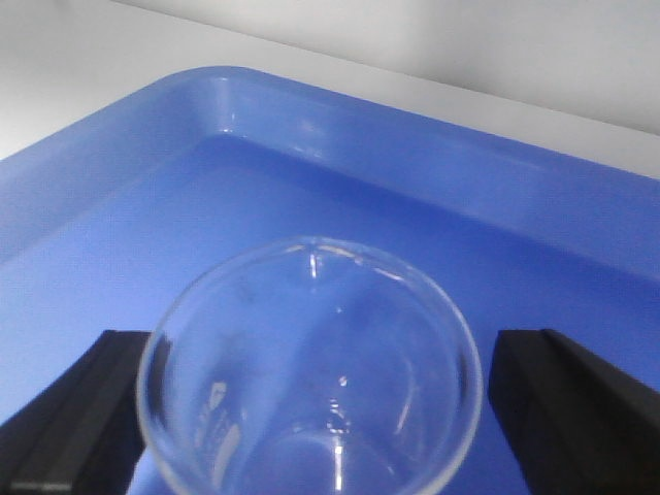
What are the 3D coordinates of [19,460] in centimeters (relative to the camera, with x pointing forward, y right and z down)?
(6.7, -4.0, 3.0)

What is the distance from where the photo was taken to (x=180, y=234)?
0.235 metres

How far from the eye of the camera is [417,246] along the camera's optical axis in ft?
0.755

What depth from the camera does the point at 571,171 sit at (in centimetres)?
22.0

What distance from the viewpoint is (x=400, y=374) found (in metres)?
0.136

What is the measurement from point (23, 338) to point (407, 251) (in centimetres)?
15.6

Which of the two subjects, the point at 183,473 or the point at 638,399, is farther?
the point at 183,473

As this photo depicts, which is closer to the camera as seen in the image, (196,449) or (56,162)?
(196,449)

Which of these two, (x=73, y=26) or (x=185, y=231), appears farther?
(x=73, y=26)

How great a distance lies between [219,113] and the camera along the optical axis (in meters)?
0.282

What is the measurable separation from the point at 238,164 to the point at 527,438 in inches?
8.50

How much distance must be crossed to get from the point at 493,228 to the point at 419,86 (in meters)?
0.155

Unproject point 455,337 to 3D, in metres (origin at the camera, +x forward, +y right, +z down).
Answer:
(0.120, 0.029, 0.025)

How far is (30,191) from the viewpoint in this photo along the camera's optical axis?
214 mm

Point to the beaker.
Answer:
[308, 361]

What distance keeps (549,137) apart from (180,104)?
219 millimetres

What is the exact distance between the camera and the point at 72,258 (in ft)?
0.721

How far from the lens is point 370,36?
1.192 feet
